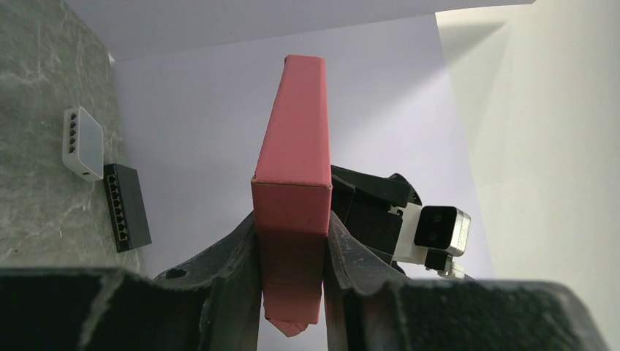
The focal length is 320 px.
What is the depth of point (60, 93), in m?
0.487
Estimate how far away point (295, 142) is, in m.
0.116
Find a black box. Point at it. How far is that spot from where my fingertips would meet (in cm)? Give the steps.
Where the fingertips would meet: pixel (296, 214), depth ~ 14.9 cm
Black box: pixel (121, 183), depth ~ 57.7 cm
Forward = object depth - fingertip depth = 57.7 - 14.9 = 42.8 cm
Right of the fingertips ~ -33.9 cm
Down from the fingertips ~ -0.7 cm
Straight-line distance = sqrt(forward**2 + right**2 + down**2) = sqrt(42.8**2 + (-33.9)**2 + (-0.7)**2) = 54.6 cm
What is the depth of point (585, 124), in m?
1.025
